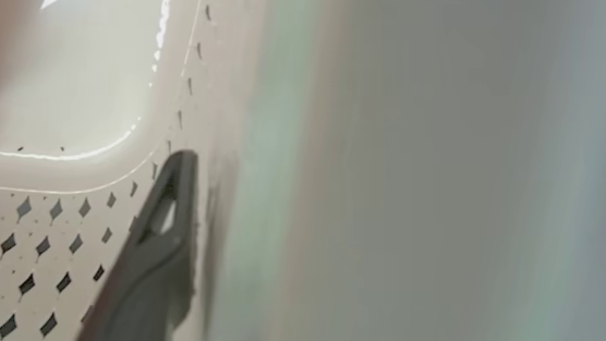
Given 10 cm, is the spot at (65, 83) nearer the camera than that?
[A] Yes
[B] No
[B]

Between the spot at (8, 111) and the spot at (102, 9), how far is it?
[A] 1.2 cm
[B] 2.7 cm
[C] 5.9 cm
[C]

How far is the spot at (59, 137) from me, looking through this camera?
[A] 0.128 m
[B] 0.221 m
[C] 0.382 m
[B]

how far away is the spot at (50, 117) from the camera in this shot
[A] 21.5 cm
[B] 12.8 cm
[A]

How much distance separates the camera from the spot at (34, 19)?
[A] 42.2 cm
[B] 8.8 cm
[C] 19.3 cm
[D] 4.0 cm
[C]

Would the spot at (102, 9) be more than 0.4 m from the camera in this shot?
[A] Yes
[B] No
[B]

